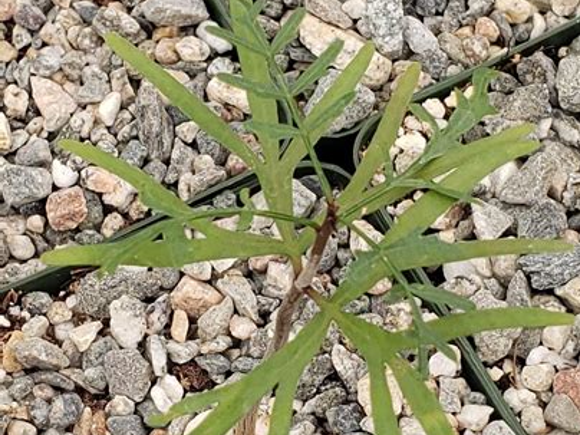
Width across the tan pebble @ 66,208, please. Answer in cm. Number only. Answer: 1.0
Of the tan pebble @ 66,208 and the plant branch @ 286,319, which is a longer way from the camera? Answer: tan pebble
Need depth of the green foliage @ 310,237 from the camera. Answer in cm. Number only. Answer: 31.3
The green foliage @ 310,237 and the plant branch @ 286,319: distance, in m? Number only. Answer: 0.016
